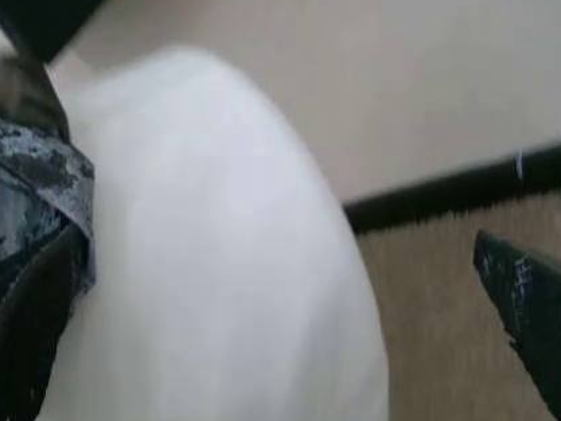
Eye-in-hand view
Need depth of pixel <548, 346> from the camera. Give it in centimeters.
10.2 centimeters
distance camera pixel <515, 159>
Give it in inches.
19.5 inches
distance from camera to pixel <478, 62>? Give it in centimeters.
42.1 centimeters
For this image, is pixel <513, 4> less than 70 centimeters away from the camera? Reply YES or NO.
YES
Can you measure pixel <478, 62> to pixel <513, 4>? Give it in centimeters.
5.0 centimeters
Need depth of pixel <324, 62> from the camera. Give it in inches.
17.7 inches
